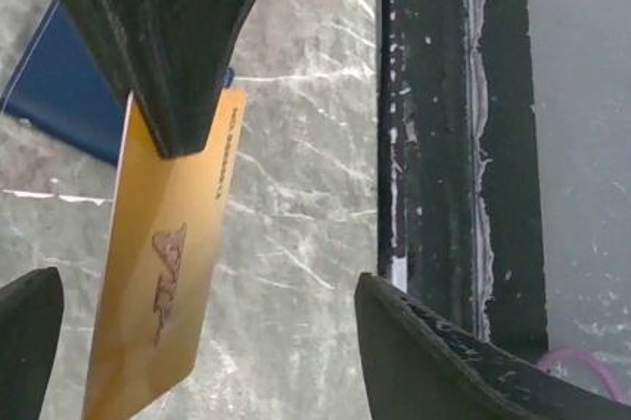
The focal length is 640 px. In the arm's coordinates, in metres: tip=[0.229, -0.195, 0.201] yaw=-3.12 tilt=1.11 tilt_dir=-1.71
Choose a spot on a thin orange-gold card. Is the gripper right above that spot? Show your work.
Thin orange-gold card: pixel (171, 193)
Spot straight below the gripper: (186, 293)
Error right in the image ≈ -0.010 m
Error up in the image ≈ 0.022 m
Image right, in the arm's axes = (cos(yaw), sin(yaw)) = (cos(-3.12), sin(-3.12)) = (-1.000, -0.022)
Image up, in the arm's axes = (-sin(yaw), cos(yaw)) = (0.022, -1.000)
Move = error right × image right + error up × image up = -0.010 × (-1.000, -0.022) + 0.022 × (0.022, -1.000) = (0.010, -0.022) m
New position = tip + move = (0.229, -0.195) + (0.010, -0.022) = (0.239, -0.217) m
Length of the move = √(0.010² + (-0.022)²) = 0.024 m
Lined up (within 0.02 m)? 0.024 ≥ 0.02, so no
